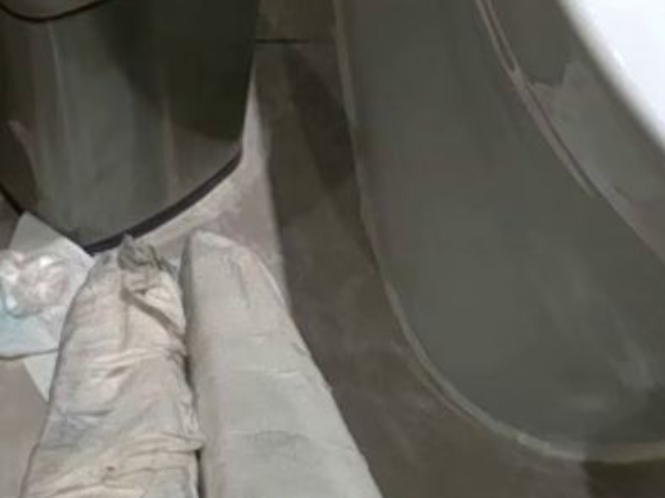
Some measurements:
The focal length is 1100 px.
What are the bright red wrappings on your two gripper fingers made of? They aren't red; the wrappings are off-white.
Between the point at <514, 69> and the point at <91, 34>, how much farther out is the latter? 12.3 cm
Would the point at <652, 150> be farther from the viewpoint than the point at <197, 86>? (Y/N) N
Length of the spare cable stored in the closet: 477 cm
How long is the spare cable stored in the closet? 477 cm
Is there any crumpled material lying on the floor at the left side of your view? Yes, there is.
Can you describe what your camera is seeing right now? Two gripper fingers in dirty off-white wrapping point across a grayish floor, with a dark glossy rounded object at the upper left, a large gray curved object on the right, and some crumpled litter at the left.
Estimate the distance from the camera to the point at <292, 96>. 87.7 cm
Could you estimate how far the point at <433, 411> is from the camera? 77.2 cm
